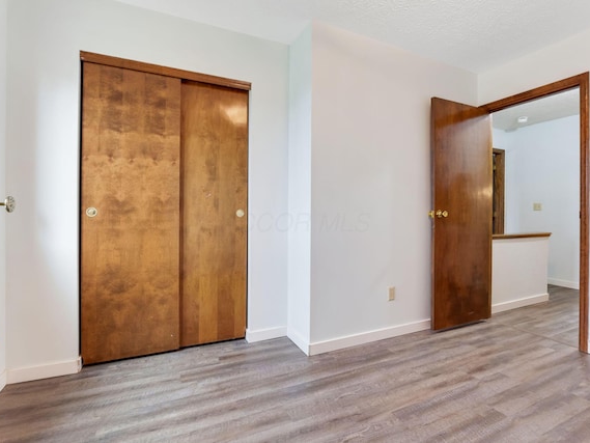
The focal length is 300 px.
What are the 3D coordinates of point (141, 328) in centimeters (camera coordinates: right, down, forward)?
(-109, 76, 214)

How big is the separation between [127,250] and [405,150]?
234 cm

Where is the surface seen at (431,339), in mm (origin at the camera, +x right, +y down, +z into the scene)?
(1154, 994, 2449)

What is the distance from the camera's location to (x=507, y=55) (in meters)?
2.60

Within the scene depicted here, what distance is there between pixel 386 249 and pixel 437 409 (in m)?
1.21

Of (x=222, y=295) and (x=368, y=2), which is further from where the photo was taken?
(x=222, y=295)

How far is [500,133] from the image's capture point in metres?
4.86

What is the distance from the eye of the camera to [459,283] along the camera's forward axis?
2.73 metres

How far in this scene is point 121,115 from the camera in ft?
6.76

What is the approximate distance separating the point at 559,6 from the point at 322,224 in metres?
2.18

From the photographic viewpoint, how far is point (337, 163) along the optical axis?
2.27m

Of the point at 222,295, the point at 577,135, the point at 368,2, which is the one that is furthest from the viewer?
the point at 577,135

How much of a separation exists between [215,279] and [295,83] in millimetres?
1722

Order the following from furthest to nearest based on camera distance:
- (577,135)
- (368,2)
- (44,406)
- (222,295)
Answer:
(577,135) > (222,295) > (368,2) > (44,406)

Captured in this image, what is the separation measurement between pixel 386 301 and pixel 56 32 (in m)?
2.98

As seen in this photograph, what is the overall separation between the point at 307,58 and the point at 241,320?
2.13 metres

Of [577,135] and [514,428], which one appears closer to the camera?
[514,428]

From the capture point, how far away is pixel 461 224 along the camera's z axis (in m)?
2.74

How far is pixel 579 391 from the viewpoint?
168cm

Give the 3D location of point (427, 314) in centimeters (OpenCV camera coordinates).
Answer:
(123, 86, 268)

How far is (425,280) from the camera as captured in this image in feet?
8.75

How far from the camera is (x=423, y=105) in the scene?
2.65 metres

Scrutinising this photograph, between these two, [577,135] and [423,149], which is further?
[577,135]
